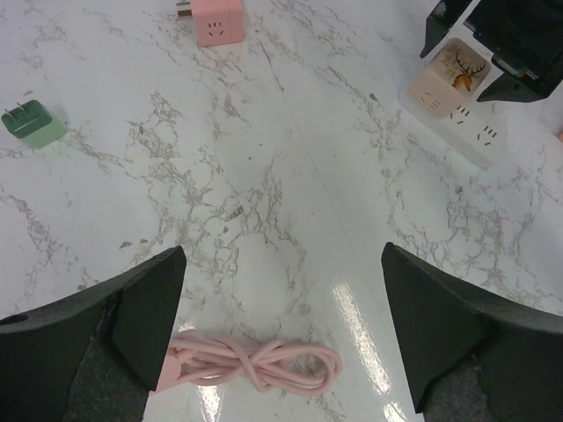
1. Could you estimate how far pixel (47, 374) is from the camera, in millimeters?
about 65 millimeters
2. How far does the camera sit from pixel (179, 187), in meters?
about 0.405 meters
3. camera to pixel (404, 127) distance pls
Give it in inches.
about 17.7 inches
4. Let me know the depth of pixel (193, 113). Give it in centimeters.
about 42.8 centimeters
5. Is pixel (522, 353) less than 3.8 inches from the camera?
yes
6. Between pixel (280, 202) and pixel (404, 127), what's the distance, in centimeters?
about 19.4 centimeters
